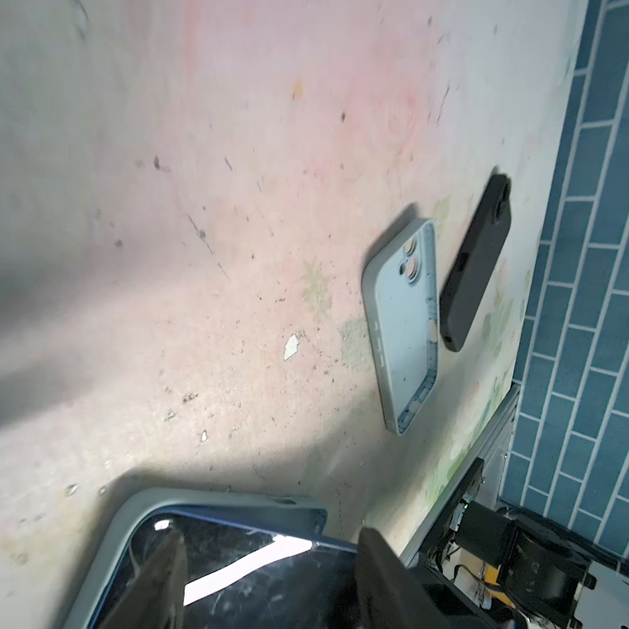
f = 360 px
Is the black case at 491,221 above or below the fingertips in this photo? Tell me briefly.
The black case at 491,221 appears above the fingertips in the photo.
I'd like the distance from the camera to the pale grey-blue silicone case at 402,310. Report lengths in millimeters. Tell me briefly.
Approximately 257 mm.
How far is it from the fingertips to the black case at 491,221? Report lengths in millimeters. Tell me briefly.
approx 349 mm
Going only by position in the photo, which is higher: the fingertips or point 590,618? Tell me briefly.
In the photo, the fingertips appear higher than point 590,618.
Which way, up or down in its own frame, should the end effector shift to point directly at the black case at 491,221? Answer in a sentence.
Shift up.
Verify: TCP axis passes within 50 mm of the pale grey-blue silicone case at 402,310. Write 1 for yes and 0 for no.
0
